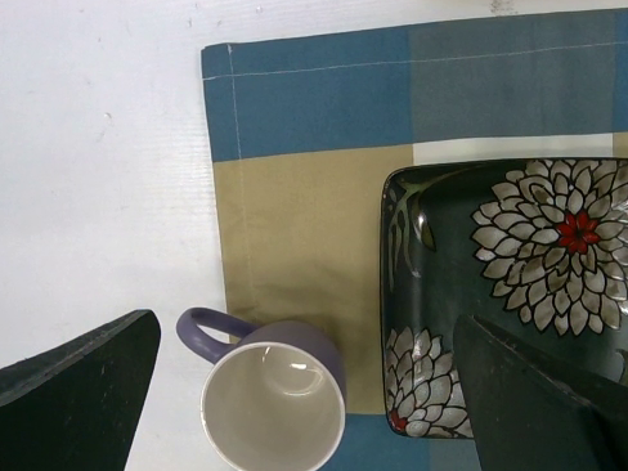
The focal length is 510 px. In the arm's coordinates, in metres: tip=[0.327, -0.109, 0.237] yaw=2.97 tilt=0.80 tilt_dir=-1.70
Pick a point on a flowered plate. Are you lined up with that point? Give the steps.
Flowered plate: at (528, 296)
Where the gripper would land, going straight down: (330, 262)
Offset right in the image ≈ 0.140 m
Offset up in the image ≈ -0.022 m
Image right, in the arm's axes = (cos(yaw), sin(yaw)) = (cos(2.97), sin(2.97)) = (-0.985, 0.171)
Image up, in the arm's axes = (-sin(yaw), cos(yaw)) = (-0.171, -0.985)
Move = offset right × image right + offset up × image up = 0.140 × (-0.985, 0.171) + (-0.022) × (-0.171, -0.985) = (-0.134, 0.046) m
New position = tip + move = (0.327, -0.109) + (-0.134, 0.046) = (0.193, -0.063) m
Distance to move = √((-0.134)² + 0.046²) = 0.142 m
Lined up (within 0.02 m)? 0.142 ≥ 0.02, so no
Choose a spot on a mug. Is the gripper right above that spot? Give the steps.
Mug: at (272, 411)
Where the gripper would land, going straight down: (330, 262)
Offset right in the image ≈ -0.038 m
Offset up in the image ≈ -0.100 m
Image right, in the arm's axes = (cos(yaw), sin(yaw)) = (cos(2.97), sin(2.97)) = (-0.985, 0.171)
Image up, in the arm's axes = (-sin(yaw), cos(yaw)) = (-0.171, -0.985)
Move = offset right × image right + offset up × image up = -0.038 × (-0.985, 0.171) + (-0.100) × (-0.171, -0.985) = (0.055, 0.092) m
New position = tip + move = (0.327, -0.109) + (0.055, 0.092) = (0.382, -0.017) m
Distance to move = √(0.055² + 0.092²) = 0.107 m
Lined up (within 0.02 m)? 0.107 ≥ 0.02, so no
